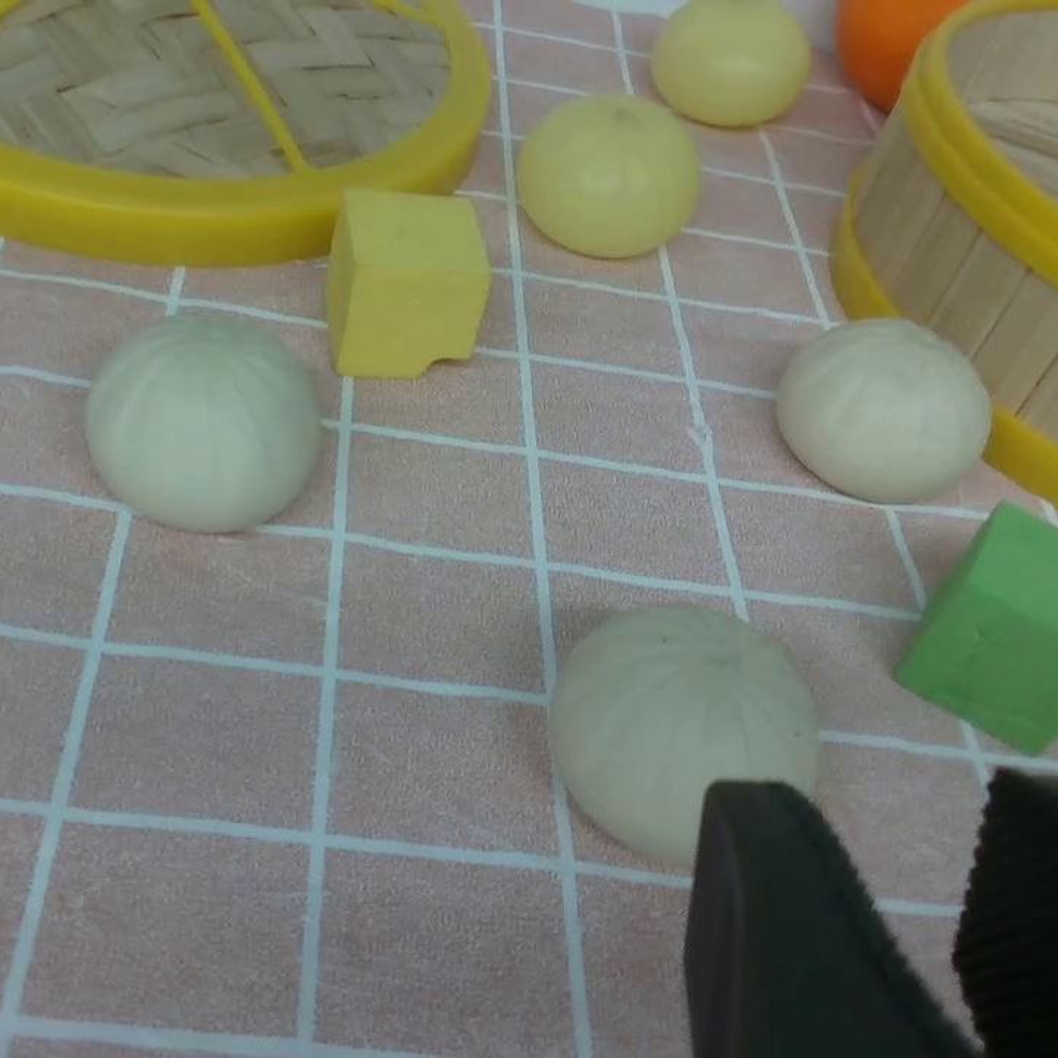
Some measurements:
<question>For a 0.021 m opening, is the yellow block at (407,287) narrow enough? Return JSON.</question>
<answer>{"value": false}</answer>
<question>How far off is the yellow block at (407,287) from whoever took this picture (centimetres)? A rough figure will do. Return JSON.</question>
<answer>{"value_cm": 33}</answer>
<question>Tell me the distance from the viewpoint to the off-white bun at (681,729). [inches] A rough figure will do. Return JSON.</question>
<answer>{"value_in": 10}</answer>
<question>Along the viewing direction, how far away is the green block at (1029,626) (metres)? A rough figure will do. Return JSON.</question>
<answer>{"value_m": 0.29}</answer>
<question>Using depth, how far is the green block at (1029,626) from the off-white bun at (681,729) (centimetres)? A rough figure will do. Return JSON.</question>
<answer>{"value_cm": 9}</answer>
